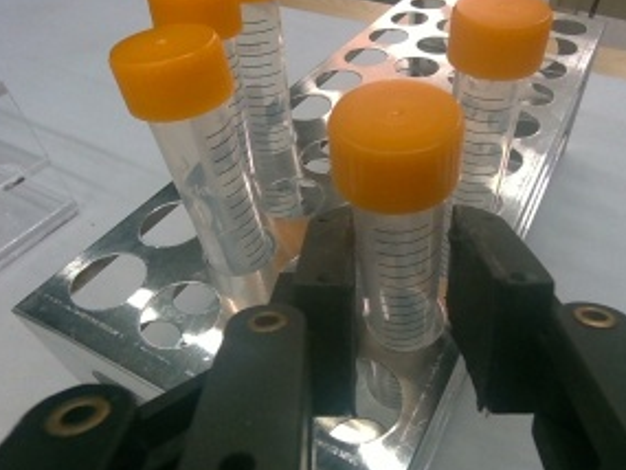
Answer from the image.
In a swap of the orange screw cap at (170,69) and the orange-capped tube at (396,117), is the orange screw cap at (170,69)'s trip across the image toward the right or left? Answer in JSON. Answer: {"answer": "right"}
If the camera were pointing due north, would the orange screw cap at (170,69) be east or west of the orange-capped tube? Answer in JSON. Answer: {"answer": "west"}
